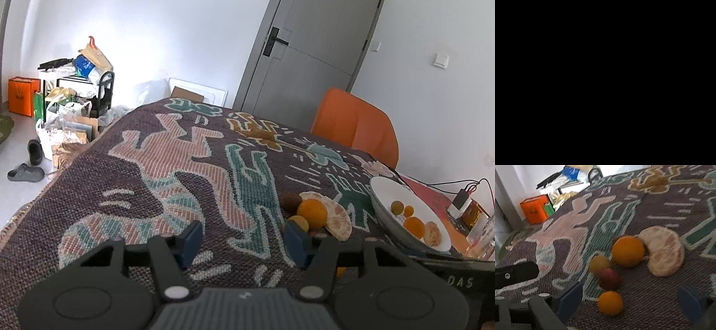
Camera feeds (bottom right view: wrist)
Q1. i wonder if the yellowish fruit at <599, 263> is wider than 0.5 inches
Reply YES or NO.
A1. YES

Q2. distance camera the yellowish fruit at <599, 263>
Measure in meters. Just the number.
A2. 0.235

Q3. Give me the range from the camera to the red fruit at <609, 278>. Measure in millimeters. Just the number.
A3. 218

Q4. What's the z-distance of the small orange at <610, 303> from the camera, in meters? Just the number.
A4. 0.188

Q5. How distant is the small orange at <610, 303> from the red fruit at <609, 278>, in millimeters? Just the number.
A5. 35

